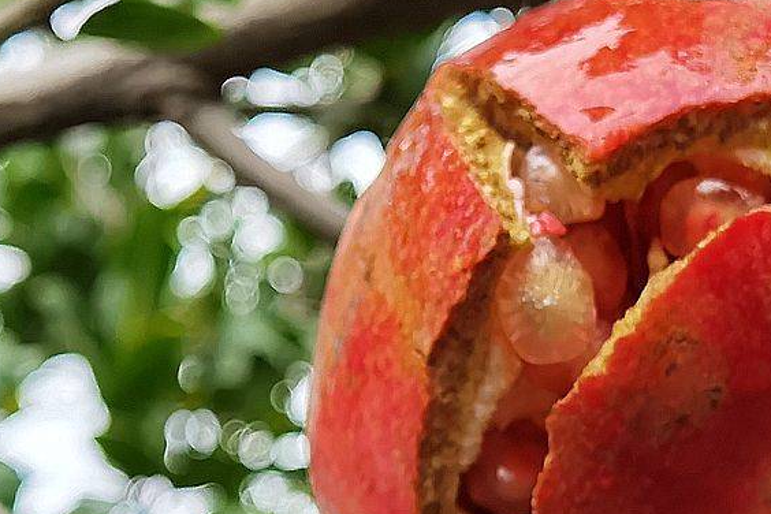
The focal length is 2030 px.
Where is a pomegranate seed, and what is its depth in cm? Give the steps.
Pixel: (546, 304)
Opposite edges: (539, 238), (551, 364)
Span in the image = √((551 - 539)² + (364 - 238)²) = 127 px
True span ≈ 1.3 cm
Distance from the camera = focal length · true span / span in the image = 2030 · 1.3 / 127 = 20.8 cm
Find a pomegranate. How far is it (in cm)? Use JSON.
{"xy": [722, 387], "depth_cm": 19.9}
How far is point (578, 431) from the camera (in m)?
0.200
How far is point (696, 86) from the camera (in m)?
0.208
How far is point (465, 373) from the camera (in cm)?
21.4
